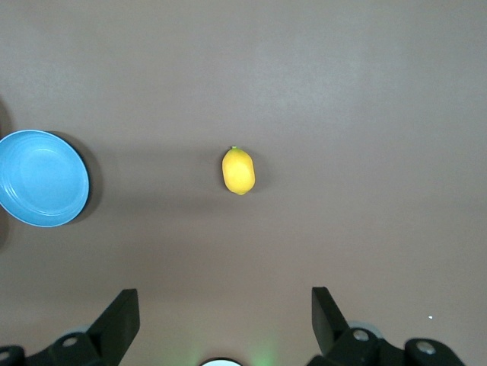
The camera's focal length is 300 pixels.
<question>How deep is the lemon seen at (237, 165) relative to the fingertips, in the gripper's pointing direction?</question>
<answer>38.7 cm.</answer>
<question>Check the wrist cam and decide if the hand goes up or down to aim at the lemon seen at (237, 165).</question>
<answer>Up.</answer>
<question>What side-to-side motion aligns the claw with the lemon seen at (237, 165)?</question>
<answer>Right 0.1 cm.</answer>
